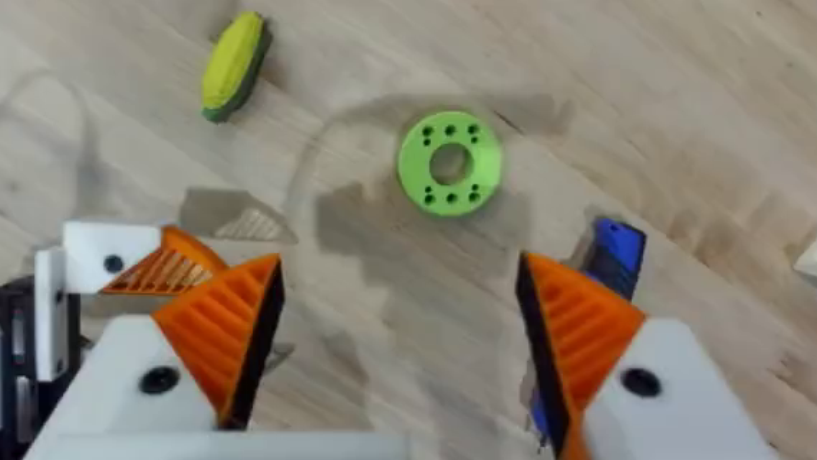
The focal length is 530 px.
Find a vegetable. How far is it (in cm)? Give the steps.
Pixel: (233, 63)
Endpoints: (209, 57), (257, 76)
Size in the image = √((257 − 209)² + (76 − 57)²) = 52 px
Real size ≈ 3.9 cm
Depth = focal length × real size ÷ size in the image = 530 × 3.9 ÷ 52 = 39.8 cm
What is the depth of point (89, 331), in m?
0.486
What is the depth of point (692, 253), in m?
0.483
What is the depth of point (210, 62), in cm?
41.8
